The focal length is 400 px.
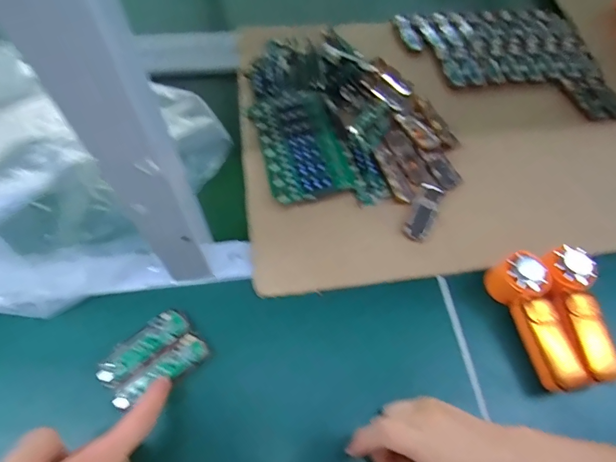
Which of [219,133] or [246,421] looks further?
[219,133]

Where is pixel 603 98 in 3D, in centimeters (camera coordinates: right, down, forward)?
(41.8, -18.8, 54.9)

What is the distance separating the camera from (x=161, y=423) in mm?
351

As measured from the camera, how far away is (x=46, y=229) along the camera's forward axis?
444 millimetres

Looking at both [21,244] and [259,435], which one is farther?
[21,244]

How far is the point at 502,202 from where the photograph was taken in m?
0.58

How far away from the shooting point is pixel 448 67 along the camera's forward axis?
0.58 meters

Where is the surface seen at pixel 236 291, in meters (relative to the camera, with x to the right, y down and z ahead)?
(-0.071, 0.060, 0.404)

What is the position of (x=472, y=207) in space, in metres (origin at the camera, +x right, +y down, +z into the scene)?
(0.256, -0.037, 0.612)

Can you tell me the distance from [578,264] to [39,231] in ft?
1.84

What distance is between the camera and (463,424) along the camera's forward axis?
30.3 centimetres

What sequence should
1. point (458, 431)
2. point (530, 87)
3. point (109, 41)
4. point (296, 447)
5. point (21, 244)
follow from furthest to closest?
point (530, 87) → point (109, 41) → point (21, 244) → point (296, 447) → point (458, 431)

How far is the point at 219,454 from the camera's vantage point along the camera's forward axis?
1.156 ft

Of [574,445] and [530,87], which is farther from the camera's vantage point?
[530,87]

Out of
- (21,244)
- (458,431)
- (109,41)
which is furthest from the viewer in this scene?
(109,41)

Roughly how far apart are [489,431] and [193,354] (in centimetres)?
26.0

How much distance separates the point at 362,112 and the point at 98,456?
0.46 m

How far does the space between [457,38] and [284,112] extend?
0.32 meters

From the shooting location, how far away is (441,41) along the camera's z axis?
603 mm

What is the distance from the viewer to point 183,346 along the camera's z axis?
0.37 m

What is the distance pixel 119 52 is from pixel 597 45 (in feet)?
2.77

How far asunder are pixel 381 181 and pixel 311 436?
0.28 metres

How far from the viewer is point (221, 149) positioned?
47.2 centimetres
